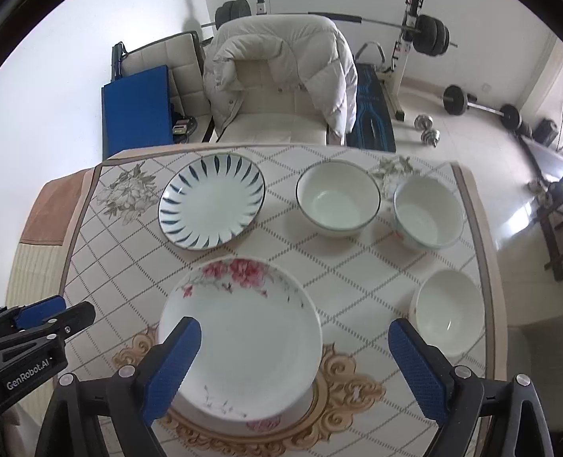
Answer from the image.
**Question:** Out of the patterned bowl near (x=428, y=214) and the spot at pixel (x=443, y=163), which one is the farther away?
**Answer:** the spot at pixel (x=443, y=163)

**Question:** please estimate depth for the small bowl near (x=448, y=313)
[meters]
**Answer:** 0.280 m

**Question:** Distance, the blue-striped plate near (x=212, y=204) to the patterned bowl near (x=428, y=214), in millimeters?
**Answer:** 351 mm

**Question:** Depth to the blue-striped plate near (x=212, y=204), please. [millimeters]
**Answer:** 386 mm

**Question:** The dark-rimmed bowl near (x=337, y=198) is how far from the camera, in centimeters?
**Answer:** 37.2 cm

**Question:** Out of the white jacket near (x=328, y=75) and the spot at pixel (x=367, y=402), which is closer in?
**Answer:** the spot at pixel (x=367, y=402)

